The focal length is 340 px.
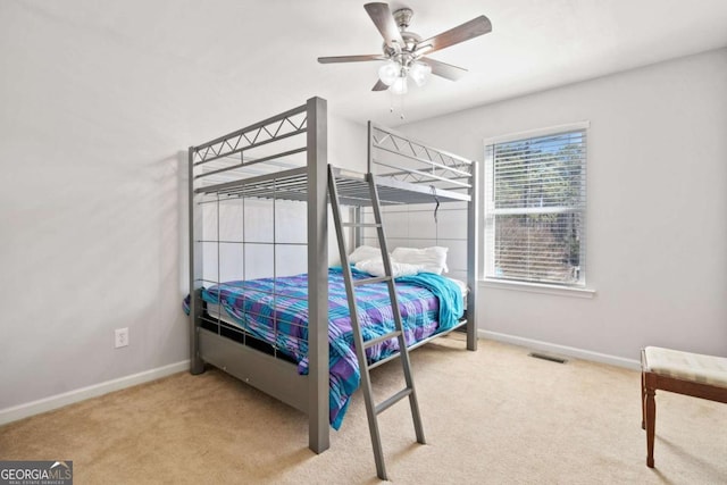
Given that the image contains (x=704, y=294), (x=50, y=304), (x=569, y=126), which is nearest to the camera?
(x=50, y=304)

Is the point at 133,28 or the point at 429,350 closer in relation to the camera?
the point at 133,28

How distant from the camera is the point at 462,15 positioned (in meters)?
2.15

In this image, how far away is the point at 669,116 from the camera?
2676 mm

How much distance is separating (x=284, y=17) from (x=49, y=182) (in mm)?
1803

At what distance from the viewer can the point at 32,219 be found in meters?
2.10

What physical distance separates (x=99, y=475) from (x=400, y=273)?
236 cm

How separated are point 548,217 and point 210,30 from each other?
3.18 meters

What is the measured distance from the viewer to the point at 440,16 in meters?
2.16

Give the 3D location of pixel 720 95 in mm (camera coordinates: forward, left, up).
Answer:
(2502, -2592, 1063)

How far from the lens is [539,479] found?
154 centimetres

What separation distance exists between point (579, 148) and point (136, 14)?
3.55 meters

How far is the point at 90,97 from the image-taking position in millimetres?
2303

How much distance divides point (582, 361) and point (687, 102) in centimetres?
220

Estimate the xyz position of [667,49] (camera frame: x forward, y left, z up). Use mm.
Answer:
(2525, -2225, 1414)

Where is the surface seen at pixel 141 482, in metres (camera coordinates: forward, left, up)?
(1.52, 0.98, -1.06)

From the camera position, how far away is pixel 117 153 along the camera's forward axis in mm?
2420

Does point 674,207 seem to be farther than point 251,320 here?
Yes

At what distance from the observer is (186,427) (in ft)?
6.37

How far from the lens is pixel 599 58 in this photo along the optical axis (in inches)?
105

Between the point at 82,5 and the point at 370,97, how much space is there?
7.46 feet

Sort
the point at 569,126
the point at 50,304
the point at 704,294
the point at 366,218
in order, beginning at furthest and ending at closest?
1. the point at 366,218
2. the point at 569,126
3. the point at 704,294
4. the point at 50,304

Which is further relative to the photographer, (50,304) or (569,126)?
(569,126)
